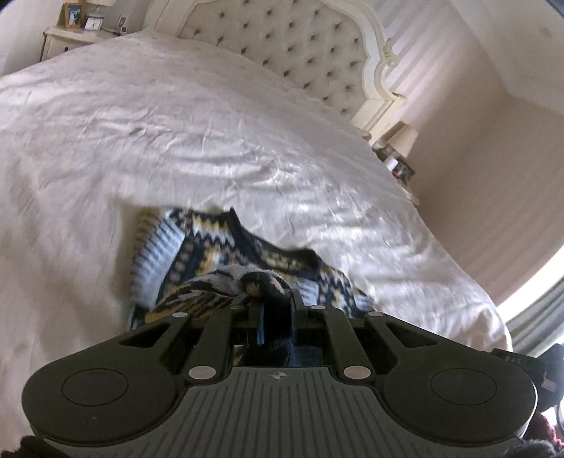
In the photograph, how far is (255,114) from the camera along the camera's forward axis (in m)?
0.871

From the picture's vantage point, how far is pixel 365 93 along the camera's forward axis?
149.1cm

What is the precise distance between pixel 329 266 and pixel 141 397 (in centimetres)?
45.3

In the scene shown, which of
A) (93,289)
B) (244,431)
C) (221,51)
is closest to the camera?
(244,431)

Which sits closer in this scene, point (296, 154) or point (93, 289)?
point (93, 289)

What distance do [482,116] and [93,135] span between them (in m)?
2.564

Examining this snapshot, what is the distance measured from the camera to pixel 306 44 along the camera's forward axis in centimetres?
122.2

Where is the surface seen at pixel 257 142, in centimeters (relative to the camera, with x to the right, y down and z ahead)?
(-5.8, -26.7, 71.2)

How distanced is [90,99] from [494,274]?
80.78 inches

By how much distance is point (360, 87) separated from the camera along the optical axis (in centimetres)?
145.8

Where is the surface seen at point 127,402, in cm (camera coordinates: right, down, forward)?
(-3.5, 3.9, 4.4)

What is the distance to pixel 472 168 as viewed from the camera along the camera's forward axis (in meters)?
1.624

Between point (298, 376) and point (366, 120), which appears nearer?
point (298, 376)

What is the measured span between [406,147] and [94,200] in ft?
6.541

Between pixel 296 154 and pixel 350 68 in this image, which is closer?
pixel 296 154

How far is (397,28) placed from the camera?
1.138 metres

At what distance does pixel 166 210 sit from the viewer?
34.5 cm

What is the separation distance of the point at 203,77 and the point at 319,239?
0.795 m

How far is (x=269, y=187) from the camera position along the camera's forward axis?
56.5 cm

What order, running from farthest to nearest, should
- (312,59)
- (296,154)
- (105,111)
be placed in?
(312,59)
(296,154)
(105,111)

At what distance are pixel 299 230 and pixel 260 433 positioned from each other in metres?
0.488

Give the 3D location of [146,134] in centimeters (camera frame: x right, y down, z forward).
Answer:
(-25.7, -19.9, 43.7)

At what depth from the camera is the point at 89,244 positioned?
0.248 meters
